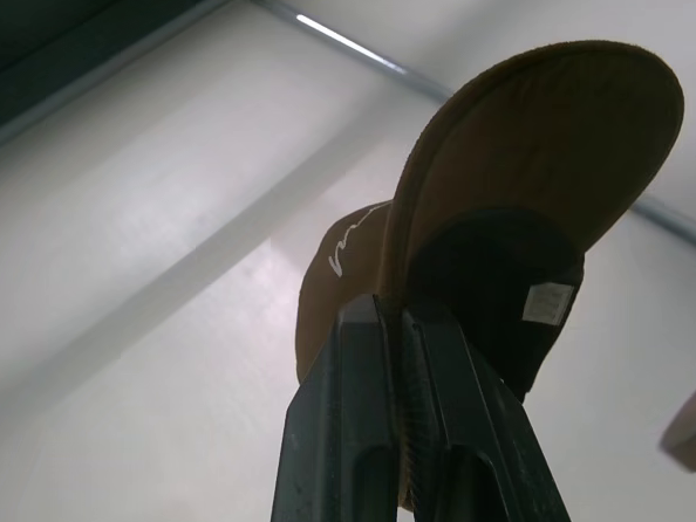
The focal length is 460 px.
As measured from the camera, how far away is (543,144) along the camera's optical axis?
4.42 inches

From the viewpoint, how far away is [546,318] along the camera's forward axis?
0.15m

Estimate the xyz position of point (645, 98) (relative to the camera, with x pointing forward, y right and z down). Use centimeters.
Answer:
(11.0, 7.1, -3.9)

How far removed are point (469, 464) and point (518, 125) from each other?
75 mm

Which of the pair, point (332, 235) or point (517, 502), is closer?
point (517, 502)

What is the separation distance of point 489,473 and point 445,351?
0.76 inches

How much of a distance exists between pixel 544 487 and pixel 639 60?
3.63 inches

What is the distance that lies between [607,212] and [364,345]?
0.11 m

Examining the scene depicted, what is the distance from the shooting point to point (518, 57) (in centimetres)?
9.1

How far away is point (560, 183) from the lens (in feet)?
0.42

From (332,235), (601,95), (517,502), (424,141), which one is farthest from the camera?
(332,235)

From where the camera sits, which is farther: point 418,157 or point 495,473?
point 418,157

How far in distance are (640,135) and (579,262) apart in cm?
4.5

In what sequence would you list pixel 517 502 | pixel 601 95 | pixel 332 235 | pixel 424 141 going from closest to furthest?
pixel 517 502, pixel 424 141, pixel 601 95, pixel 332 235

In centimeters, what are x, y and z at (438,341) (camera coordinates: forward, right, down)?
(7.6, 1.5, 1.3)

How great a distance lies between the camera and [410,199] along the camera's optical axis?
0.09 m

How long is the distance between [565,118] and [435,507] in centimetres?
8.9

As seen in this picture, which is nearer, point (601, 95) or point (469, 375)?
point (469, 375)

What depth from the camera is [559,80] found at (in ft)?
0.32

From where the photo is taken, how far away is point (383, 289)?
0.09 meters

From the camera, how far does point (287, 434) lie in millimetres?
66

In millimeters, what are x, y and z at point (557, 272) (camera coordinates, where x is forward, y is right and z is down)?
(145, 66, 3)

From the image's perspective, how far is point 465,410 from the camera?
0.217 feet
